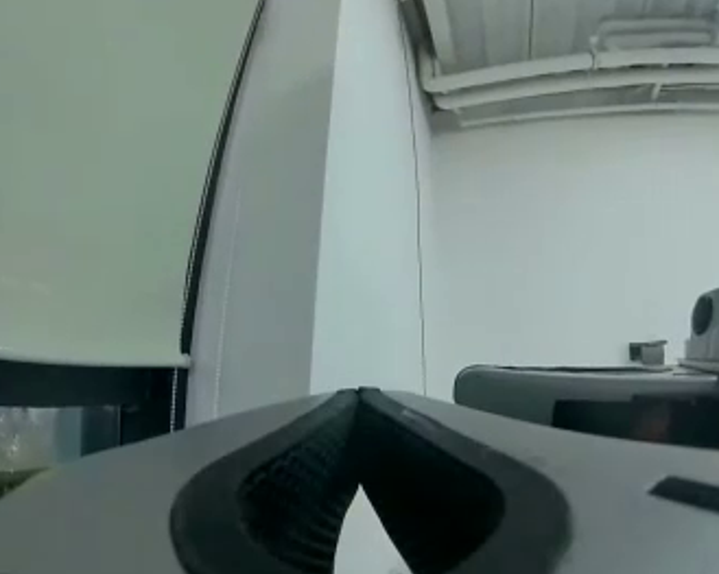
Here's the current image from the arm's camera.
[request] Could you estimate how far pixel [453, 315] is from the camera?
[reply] 174.2 centimetres
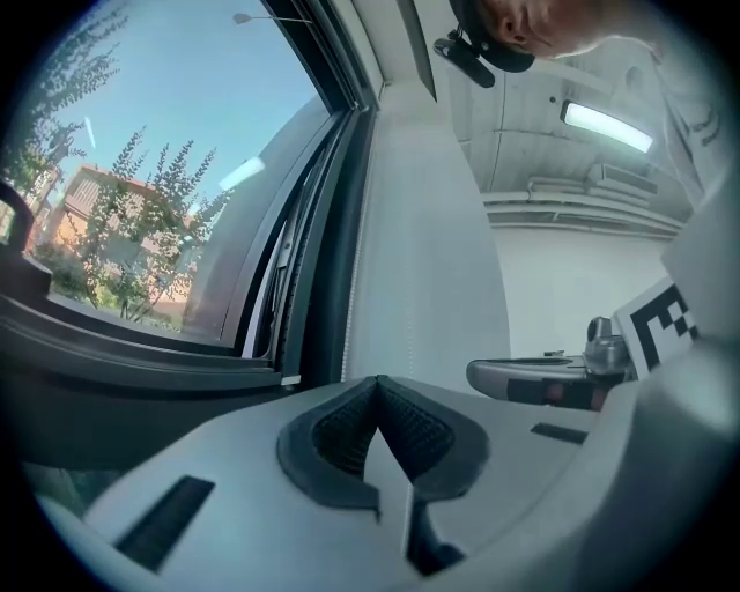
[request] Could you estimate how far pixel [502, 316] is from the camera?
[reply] 18.9 centimetres
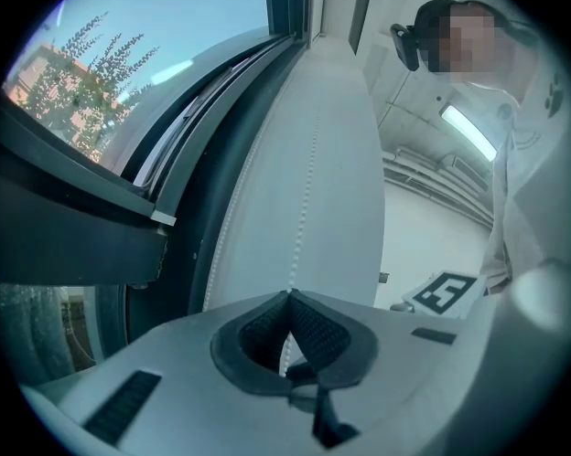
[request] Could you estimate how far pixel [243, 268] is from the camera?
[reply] 16.6 centimetres
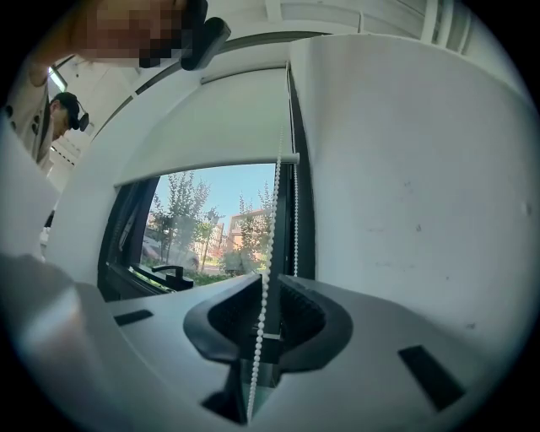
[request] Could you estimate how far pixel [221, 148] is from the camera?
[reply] 29.7 centimetres
